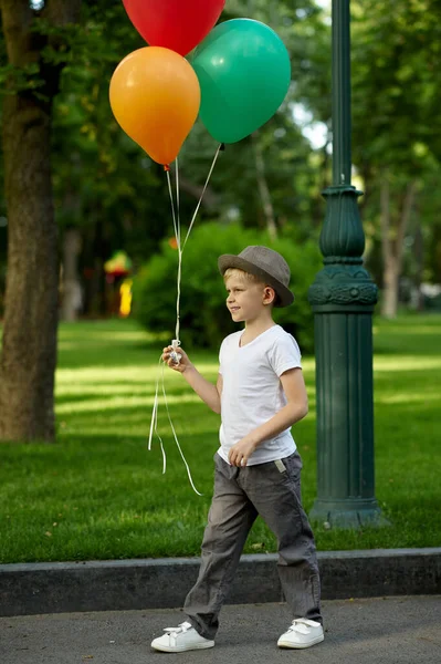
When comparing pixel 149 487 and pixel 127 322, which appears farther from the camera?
pixel 127 322

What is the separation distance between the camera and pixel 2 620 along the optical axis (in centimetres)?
667

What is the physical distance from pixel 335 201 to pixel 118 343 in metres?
27.1

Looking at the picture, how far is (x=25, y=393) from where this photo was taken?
1231 cm

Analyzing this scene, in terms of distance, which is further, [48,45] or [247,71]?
[48,45]

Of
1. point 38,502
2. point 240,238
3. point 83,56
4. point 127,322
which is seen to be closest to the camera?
point 38,502

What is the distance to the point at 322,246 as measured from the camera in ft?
27.3

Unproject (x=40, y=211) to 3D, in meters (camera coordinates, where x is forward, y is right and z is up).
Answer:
(12.31, -1.45, 0.96)

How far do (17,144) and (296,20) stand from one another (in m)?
23.7

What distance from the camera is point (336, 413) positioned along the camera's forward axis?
8.07 m

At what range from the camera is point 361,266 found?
328 inches

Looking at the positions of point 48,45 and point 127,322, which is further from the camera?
point 127,322

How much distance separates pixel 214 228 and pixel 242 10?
15.7 m

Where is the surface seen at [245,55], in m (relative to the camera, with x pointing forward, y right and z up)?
(6.82, 0.11, 1.23)

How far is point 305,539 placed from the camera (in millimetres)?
5987

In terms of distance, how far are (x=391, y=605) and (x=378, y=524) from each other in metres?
1.07

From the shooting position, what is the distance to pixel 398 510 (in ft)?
28.4

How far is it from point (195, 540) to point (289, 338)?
6.47 ft

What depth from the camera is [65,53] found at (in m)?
11.5

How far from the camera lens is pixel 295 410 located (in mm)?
5720

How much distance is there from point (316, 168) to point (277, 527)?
52600 millimetres

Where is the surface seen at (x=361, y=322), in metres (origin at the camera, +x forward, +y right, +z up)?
(8.17, 0.75, 0.05)

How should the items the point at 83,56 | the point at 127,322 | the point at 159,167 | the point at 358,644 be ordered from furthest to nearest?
the point at 127,322, the point at 159,167, the point at 83,56, the point at 358,644
